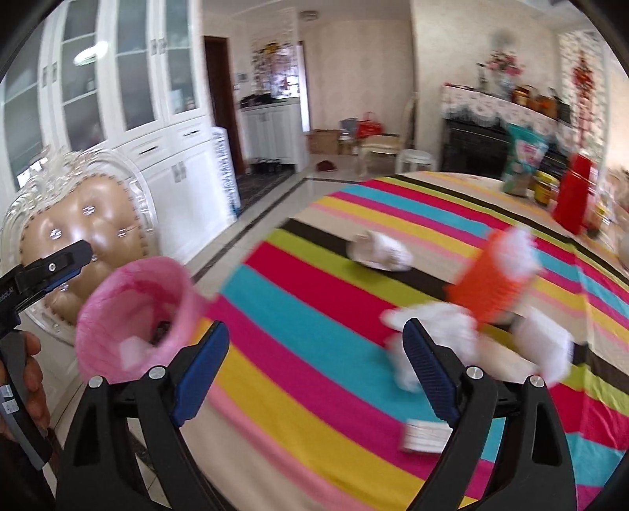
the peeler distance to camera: Peeler not found
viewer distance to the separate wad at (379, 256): 13.0 in
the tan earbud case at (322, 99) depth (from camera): Not in view
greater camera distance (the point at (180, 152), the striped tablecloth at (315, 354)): The point at (180, 152)
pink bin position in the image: (134, 318)
